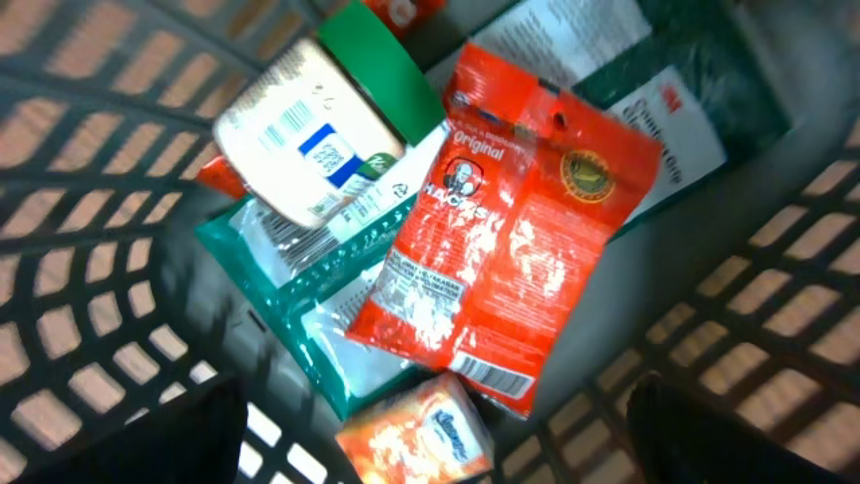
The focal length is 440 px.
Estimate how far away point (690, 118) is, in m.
0.22
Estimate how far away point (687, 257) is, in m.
0.24
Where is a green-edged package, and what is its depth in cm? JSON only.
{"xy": [305, 287], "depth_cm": 24.4}
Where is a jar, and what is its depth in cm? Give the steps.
Location: (324, 123)
Edges: (249, 189), (403, 50)
Apparent size = sqrt((403 - 249)^2 + (189 - 50)^2) = 207 px
True size ≈ 8.2 cm
Distance from the camera = focal length * true size / apparent size = 440 * 8.2 / 207 = 17.4 cm
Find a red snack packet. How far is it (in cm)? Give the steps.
Location: (542, 175)
Edges: (446, 366), (568, 93)
Apparent size = sqrt((568 - 446)^2 + (366 - 93)^2) = 299 px
True size ≈ 15.0 cm
Distance from the camera = focal length * true size / apparent size = 440 * 15.0 / 299 = 22.1 cm
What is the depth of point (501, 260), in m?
0.21
